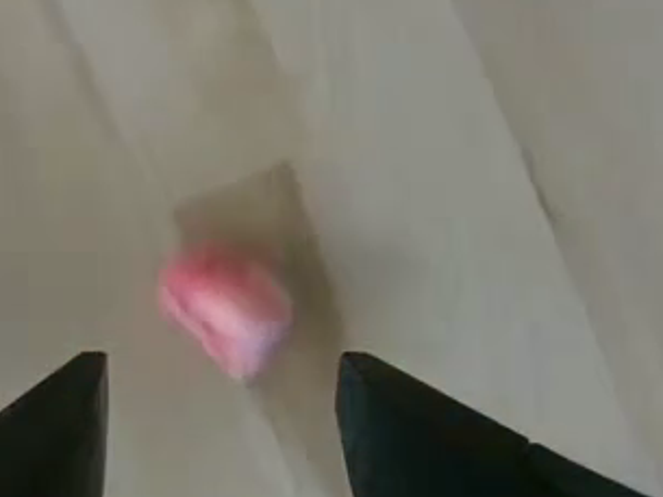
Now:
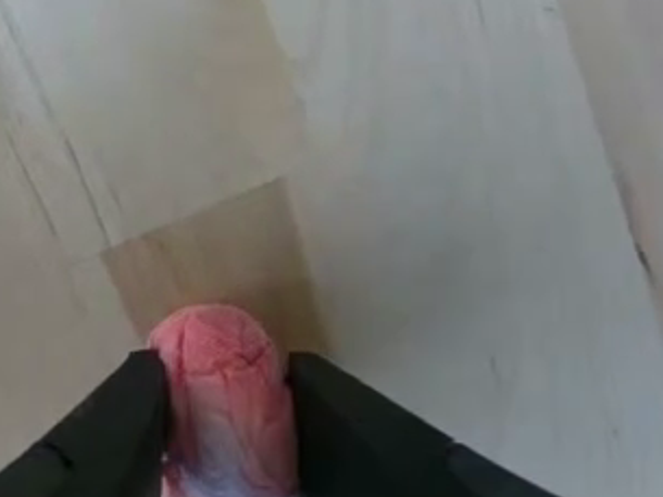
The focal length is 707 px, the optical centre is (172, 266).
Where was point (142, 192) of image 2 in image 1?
[194, 170]
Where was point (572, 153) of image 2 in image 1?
[487, 139]
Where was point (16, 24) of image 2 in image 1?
[112, 64]
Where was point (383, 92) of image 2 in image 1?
[353, 102]
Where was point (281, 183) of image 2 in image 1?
[287, 164]
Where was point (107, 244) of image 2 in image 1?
[171, 205]
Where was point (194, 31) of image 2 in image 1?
[226, 65]
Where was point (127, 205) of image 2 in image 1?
[184, 179]
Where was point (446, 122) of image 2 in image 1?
[397, 121]
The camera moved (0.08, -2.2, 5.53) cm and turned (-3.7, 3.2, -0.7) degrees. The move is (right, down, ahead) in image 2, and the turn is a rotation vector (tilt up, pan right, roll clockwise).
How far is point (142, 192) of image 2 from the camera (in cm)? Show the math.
In image 1: (194, 170)
Lens distortion: small
Without the rotation = (194, 170) rotated by (3.7, -3.2, 0.7) degrees = (156, 123)
Shift in y = 123 - 192 = -69 px
Pixels from centre = 123 - 266 = -143 px
Depth = (focal length × move down - pixels from centre × move ahead) / shift = (707 × (-2.2) - (-143) × 5.53) / (-69) = (-1555.4 - (-790.79)) / (-69) = -764.61 / (-69) = 11.1 cm
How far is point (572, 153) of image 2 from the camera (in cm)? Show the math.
In image 1: (487, 139)
Lens distortion: small
Without the rotation = (487, 139) rotated by (3.7, -3.2, 0.7) degrees = (446, 98)
Shift in x = 446 - 572 = -126 px
Pixels from centre = 446 - 172 = 274 px
Depth = (focal length × move right - pixels from centre × move ahead) / shift = (707 × 0.08 - 274 × 5.53) / (-126) = (56.56 - 1515.22) / (-126) = -1458.66 / (-126) = 11.6 cm
